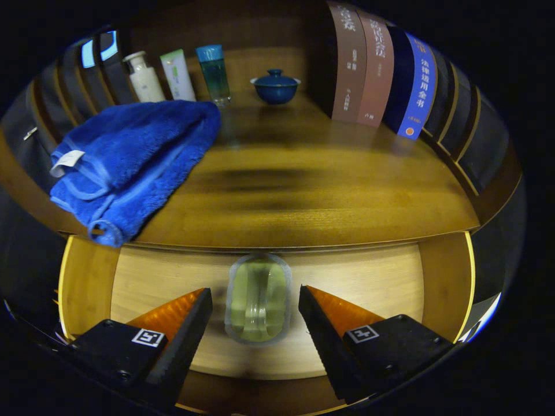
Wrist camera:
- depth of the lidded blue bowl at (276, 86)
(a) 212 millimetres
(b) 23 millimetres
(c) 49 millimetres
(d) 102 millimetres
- (a)
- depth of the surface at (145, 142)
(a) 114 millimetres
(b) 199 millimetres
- (a)
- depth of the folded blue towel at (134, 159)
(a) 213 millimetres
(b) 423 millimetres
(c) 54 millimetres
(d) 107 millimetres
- (d)
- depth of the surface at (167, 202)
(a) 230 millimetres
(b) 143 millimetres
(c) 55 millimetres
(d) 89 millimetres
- (b)
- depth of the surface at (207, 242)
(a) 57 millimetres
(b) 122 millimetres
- (b)
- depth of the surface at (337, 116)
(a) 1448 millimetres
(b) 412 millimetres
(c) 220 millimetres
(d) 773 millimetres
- (c)
